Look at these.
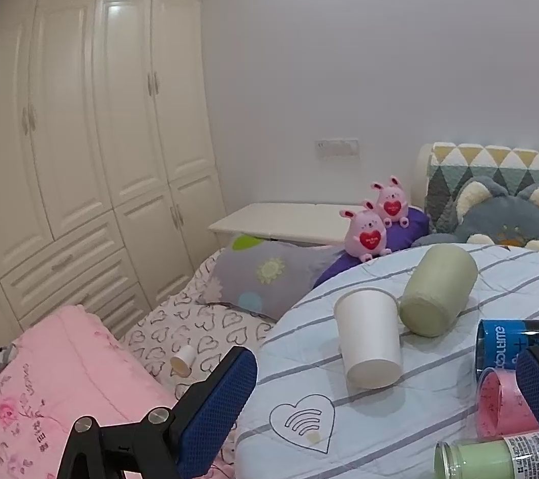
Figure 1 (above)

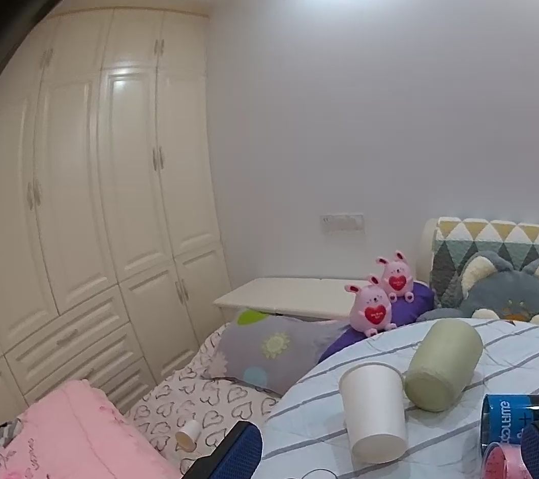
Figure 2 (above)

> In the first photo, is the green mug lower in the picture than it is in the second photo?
no
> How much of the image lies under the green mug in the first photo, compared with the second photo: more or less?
more
